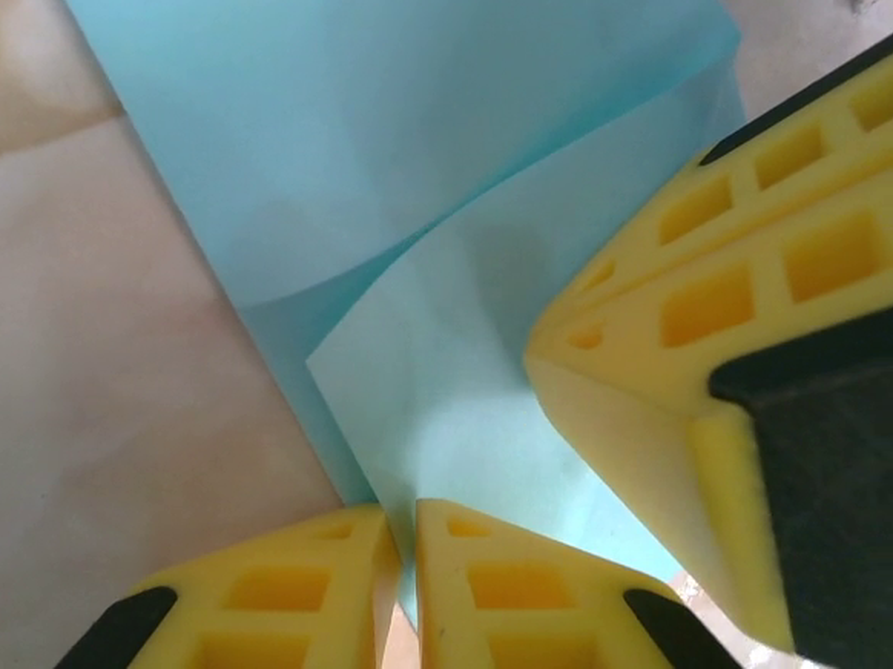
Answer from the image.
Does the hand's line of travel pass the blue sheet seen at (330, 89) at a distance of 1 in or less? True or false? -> false
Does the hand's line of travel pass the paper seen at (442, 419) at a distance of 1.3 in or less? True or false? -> true
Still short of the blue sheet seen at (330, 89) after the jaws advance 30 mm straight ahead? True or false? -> false
